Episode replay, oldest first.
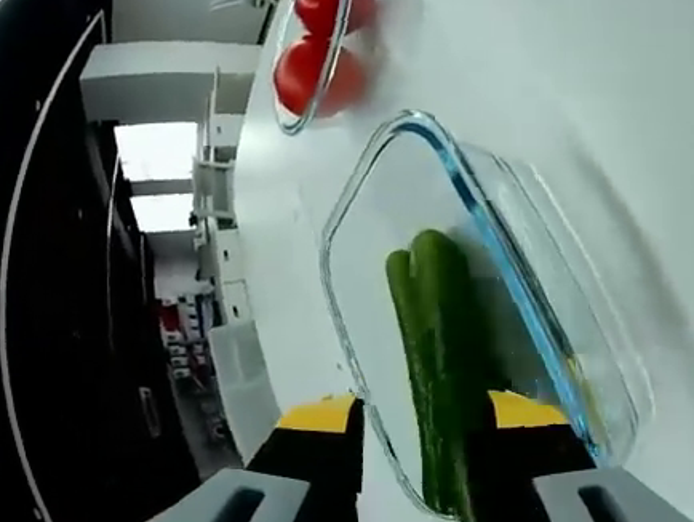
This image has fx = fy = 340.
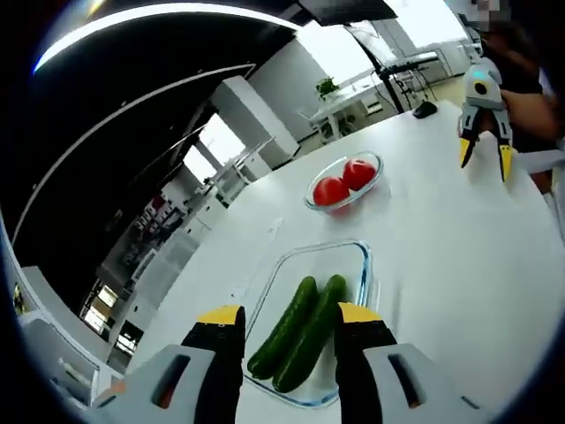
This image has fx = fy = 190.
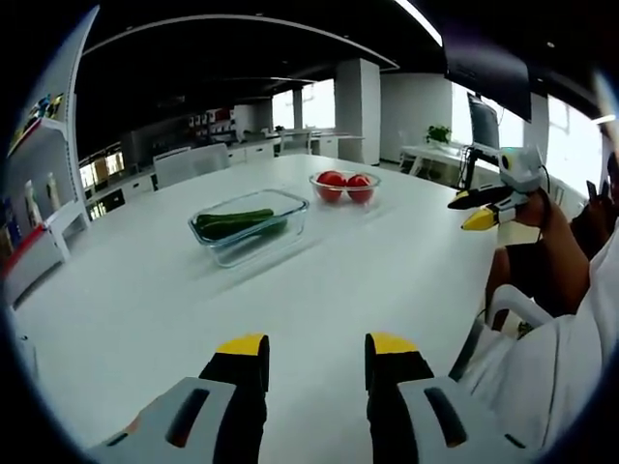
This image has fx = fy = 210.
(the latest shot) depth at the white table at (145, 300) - 22 cm
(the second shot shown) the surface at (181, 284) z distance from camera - 66 cm
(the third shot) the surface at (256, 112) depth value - 558 cm
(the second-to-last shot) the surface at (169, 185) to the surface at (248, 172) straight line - 470 cm
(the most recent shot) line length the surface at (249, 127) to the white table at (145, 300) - 674 cm
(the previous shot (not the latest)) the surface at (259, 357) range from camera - 15 cm
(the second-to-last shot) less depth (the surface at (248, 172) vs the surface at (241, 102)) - The surface at (248, 172)
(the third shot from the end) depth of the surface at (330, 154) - 34 cm
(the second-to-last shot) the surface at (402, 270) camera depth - 19 cm
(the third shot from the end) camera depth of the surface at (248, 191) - 81 cm
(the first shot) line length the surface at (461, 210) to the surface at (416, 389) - 10 cm
